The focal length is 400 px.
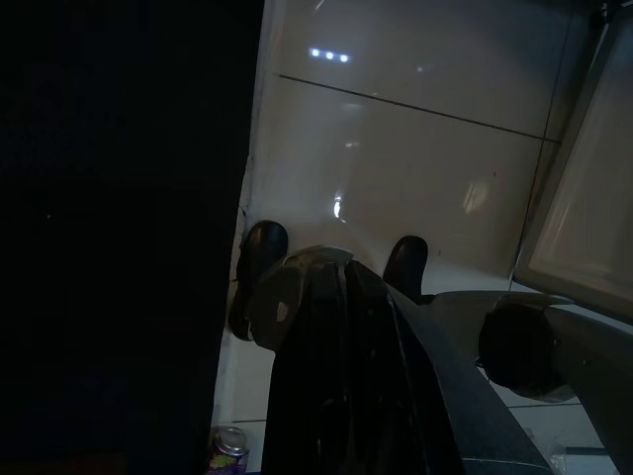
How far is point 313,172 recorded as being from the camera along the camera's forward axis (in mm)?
622

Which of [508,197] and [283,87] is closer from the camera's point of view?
[283,87]

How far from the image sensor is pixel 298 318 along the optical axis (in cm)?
8.3

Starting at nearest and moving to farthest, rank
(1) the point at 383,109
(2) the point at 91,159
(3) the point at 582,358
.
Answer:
(3) the point at 582,358, (2) the point at 91,159, (1) the point at 383,109

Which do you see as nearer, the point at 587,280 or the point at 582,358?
the point at 582,358

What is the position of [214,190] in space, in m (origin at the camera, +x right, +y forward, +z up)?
(-0.154, 0.578, 0.063)

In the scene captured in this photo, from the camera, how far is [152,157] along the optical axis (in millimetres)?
542

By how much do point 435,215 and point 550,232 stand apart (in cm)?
19.5

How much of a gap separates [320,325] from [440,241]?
25.81 inches

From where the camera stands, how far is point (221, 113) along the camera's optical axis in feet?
1.840

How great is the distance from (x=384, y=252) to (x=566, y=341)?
36.3cm

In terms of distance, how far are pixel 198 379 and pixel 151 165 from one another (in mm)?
324

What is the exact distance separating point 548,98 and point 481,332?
0.491m

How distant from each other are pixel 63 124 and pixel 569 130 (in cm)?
76.7

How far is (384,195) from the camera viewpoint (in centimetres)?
65.7

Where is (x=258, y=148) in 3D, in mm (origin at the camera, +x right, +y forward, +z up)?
(-92, 590, 125)

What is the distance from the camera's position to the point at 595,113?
25.54 inches

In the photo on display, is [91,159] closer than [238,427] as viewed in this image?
Yes

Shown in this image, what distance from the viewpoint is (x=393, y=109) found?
636 millimetres

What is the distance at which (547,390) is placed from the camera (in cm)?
35.2

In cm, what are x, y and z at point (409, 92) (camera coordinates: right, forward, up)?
(13.9, 63.7, 22.5)

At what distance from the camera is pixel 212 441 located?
63.1 cm

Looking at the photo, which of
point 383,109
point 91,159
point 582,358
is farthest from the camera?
point 383,109
